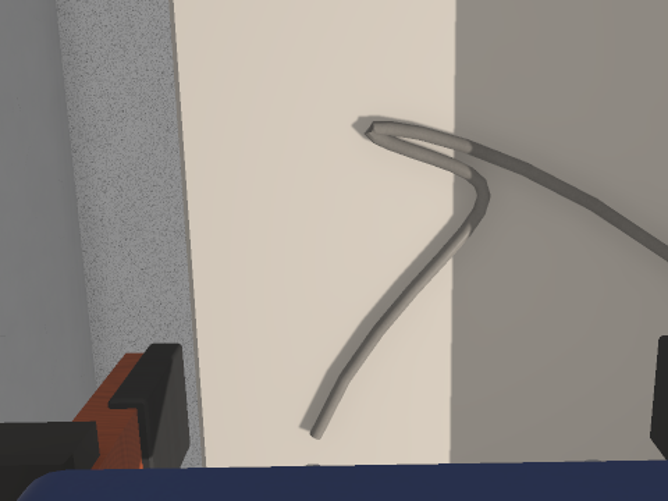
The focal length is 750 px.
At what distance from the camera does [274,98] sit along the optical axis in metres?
0.257

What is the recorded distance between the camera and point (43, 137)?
1001mm

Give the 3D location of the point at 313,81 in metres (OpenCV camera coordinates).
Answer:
(-0.007, -0.057, 0.255)

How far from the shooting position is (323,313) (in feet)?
0.901

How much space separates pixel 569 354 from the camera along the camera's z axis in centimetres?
27.7

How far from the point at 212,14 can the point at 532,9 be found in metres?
0.106

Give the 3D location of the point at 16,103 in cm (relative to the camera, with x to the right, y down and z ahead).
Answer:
(-37.8, -17.5, 91.9)

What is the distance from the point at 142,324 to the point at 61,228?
195 mm

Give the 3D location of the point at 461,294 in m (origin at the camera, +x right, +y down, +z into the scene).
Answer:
(0.046, 0.016, 0.272)

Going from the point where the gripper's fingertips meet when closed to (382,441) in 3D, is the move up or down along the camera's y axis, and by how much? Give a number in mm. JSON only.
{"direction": "down", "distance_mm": 45}

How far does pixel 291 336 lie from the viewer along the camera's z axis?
27.7 cm

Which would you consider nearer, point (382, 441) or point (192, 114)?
point (192, 114)

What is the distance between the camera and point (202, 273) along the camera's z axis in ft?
0.890

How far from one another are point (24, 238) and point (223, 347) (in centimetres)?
73.8

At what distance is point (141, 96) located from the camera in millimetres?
1081

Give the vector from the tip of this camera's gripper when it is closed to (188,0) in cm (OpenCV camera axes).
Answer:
(-6.4, -10.9, 10.3)

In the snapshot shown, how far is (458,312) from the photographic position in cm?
27.4

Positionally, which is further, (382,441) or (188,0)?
(382,441)

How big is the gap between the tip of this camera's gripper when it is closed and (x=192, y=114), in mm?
148

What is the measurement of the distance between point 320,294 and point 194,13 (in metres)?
0.105

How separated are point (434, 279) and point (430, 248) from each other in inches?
0.45

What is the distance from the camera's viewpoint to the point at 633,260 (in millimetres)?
269

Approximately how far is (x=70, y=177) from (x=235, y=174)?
0.900 m
